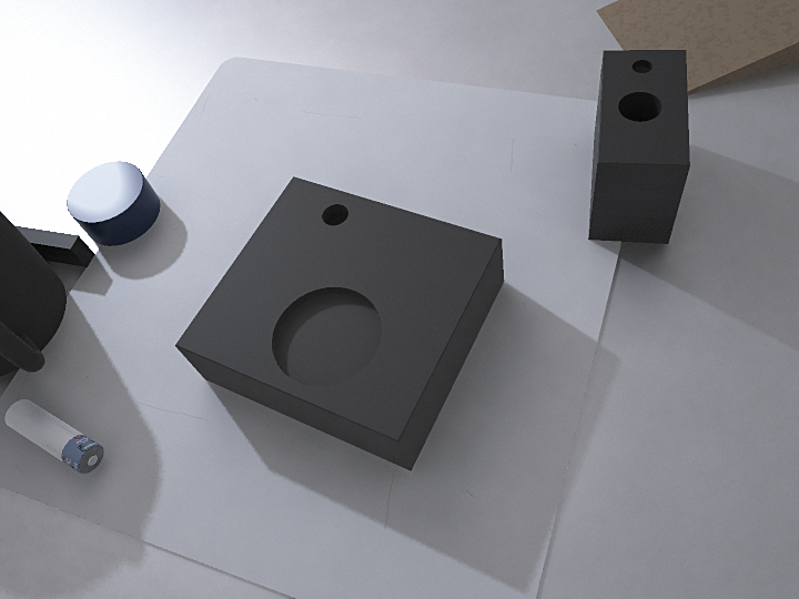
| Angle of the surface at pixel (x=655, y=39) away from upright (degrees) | 79 |
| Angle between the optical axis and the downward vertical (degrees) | 33 |
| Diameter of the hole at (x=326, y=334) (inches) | 1.9 |
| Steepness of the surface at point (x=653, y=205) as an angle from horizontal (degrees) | 90 |
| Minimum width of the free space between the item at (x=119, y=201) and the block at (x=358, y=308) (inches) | 3.3 |
